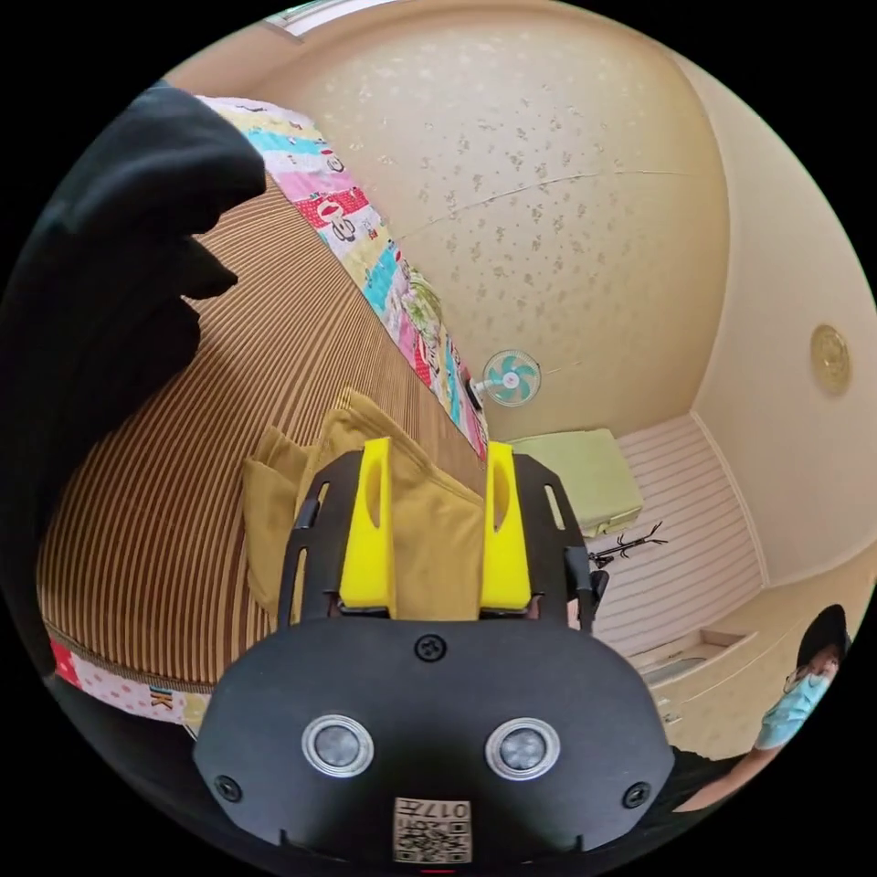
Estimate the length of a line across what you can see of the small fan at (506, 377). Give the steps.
True size ~ 41.0 cm
Endpoints: (482, 379), (540, 376)
Apparent size = sqrt((540 - 482)**2 + (379 - 376)**2) = 58 px
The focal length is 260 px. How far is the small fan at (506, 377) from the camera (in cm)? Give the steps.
Distance = focal length * true size / apparent size = 260 * 41.0 / 58 = 183.8 cm
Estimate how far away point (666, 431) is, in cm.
252.9
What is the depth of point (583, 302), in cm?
150.6
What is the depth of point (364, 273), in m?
0.74
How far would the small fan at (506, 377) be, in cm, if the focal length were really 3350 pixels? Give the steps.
Distance = focal length * true size / apparent size = 3350 * 41.0 / 58 = 2368.1 cm
